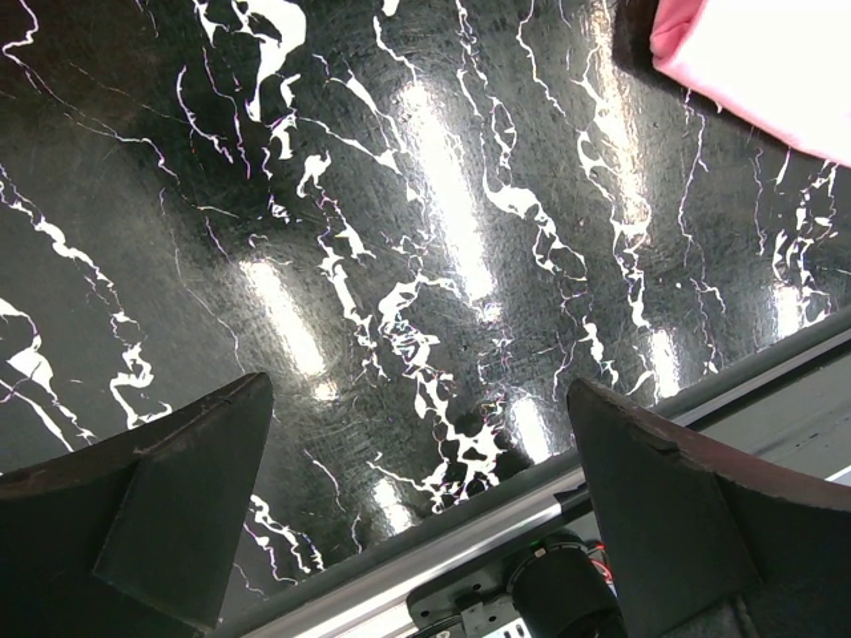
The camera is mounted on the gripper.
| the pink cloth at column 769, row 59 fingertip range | 25.7 cm. |
